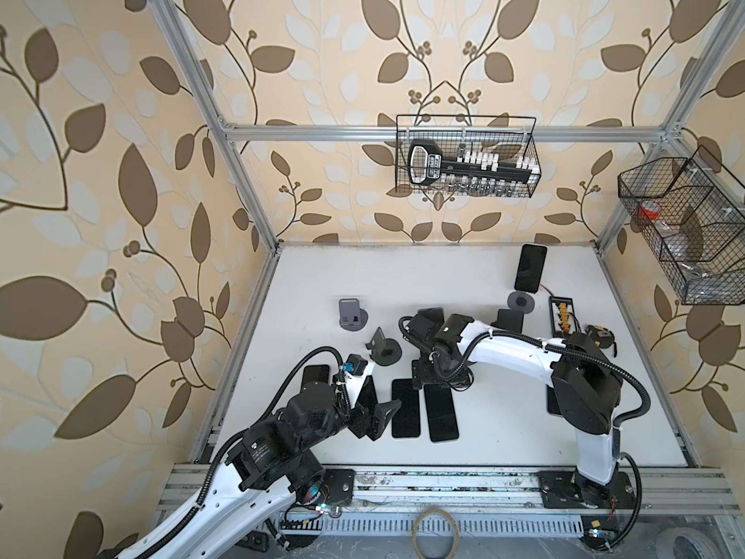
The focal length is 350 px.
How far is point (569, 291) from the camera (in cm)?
109.5
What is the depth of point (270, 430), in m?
0.555
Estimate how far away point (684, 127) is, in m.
0.894
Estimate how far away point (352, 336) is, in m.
0.989
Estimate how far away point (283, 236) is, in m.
1.265
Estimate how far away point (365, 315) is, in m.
1.047
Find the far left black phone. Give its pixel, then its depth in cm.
(310, 372), 93.4 cm
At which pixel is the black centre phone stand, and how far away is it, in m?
(436, 313), 0.908 m
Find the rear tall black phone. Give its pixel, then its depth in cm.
(528, 278), 99.6 cm
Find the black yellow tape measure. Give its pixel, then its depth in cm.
(601, 336), 96.1 cm
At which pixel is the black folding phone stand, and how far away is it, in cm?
(507, 319), 91.5 cm
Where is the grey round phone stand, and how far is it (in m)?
(352, 317), 0.990 m
